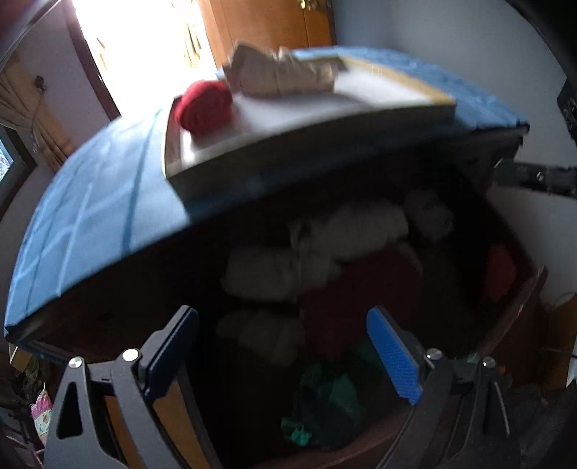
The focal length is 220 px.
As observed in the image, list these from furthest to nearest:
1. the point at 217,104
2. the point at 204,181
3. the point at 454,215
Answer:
the point at 454,215 → the point at 217,104 → the point at 204,181

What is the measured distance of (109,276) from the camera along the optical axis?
15.7 cm

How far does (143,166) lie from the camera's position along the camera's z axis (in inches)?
9.05

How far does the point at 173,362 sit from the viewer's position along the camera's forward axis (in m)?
0.07

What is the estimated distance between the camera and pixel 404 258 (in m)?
0.25

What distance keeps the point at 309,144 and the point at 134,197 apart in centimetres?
18.4

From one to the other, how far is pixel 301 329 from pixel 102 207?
289 mm

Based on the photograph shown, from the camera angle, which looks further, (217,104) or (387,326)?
(217,104)

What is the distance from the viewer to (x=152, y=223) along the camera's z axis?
164mm

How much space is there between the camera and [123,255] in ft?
0.49

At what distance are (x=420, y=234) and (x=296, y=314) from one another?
215mm

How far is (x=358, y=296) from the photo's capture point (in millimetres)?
229

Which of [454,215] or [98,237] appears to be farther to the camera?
[454,215]

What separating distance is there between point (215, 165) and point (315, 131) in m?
0.08

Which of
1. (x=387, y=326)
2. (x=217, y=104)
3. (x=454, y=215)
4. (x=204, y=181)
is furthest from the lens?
(x=454, y=215)

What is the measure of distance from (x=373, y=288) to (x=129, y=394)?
9.37 inches

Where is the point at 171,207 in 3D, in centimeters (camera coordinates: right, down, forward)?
(-10.0, -2.4, 17.1)

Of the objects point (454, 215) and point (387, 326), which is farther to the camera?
point (454, 215)

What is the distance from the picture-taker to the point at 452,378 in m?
0.05

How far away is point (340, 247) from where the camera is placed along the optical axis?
0.26 meters

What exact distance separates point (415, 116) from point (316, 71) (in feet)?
0.50

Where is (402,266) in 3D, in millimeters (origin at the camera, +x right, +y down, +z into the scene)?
(137, 37, 241)

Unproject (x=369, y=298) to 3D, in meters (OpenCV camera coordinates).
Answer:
(0.088, 0.069, 0.226)
